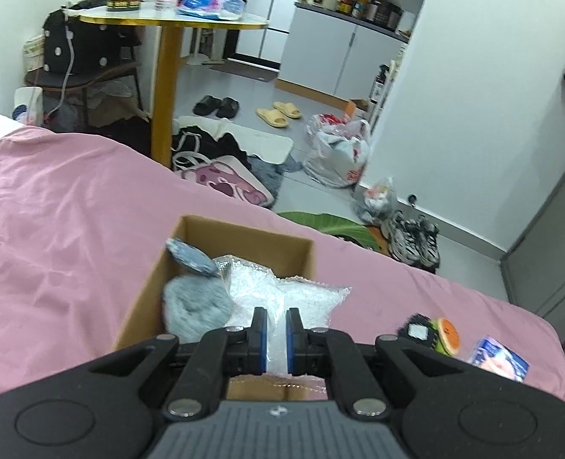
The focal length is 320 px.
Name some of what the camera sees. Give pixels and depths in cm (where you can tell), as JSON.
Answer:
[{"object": "open cardboard box", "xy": [140, 296], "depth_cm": 24.8}, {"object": "clear bubble-wrap bag", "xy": [281, 291]}, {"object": "yellow-legged table", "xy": [166, 84], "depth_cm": 86.7}, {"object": "denim scrap", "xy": [192, 256], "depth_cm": 29.1}]

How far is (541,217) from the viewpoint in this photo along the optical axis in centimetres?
115.0

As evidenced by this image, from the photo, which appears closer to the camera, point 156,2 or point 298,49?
point 156,2

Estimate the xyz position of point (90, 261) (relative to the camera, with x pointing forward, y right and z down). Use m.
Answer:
(0.357, -0.250, 0.040)

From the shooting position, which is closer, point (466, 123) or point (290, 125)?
point (466, 123)

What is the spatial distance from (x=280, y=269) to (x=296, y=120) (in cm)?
176.6

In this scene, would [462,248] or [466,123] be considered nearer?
[466,123]

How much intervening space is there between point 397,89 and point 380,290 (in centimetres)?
106.4

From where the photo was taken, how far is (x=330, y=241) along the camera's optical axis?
49.2cm

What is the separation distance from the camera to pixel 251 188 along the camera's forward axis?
1.175 metres

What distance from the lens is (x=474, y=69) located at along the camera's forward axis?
99.1 cm

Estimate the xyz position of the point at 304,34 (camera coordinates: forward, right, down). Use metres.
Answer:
(2.079, 0.175, -1.489)

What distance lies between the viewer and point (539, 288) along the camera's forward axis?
40.73 inches

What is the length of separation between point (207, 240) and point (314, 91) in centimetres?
231.5

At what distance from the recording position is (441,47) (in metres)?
1.004

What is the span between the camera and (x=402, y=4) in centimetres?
198.2

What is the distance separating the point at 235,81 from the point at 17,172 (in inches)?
88.05

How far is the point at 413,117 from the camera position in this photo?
1213 millimetres
